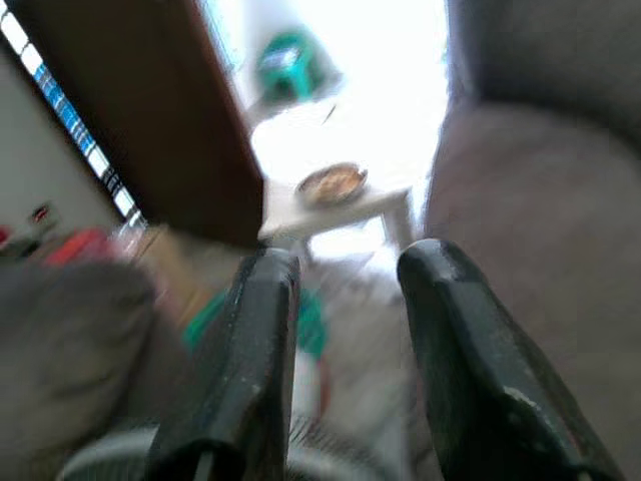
- Depth reading at pixel [334, 214]?
A) 59 centimeters B) 90 centimeters
- B
- I'd like the distance from the camera to pixel [382, 349].
A) 1019 centimeters B) 466 centimeters C) 97 centimeters D) 213 centimeters
- C
- Nearer to camera: pixel [23, 404], or pixel [585, 327]?
A) pixel [23, 404] B) pixel [585, 327]
- B
